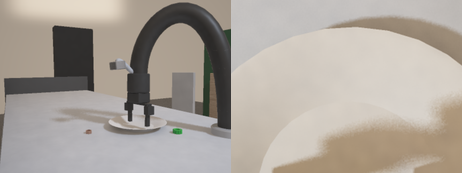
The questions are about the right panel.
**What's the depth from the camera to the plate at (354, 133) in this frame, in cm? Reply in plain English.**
About 17.9cm from the camera.

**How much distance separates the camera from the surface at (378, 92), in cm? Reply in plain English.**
The surface at (378, 92) sits about 17.4cm away.

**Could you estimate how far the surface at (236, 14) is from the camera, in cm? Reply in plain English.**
Estimated at 17.4cm.

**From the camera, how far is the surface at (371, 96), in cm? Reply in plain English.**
About 17.6cm.

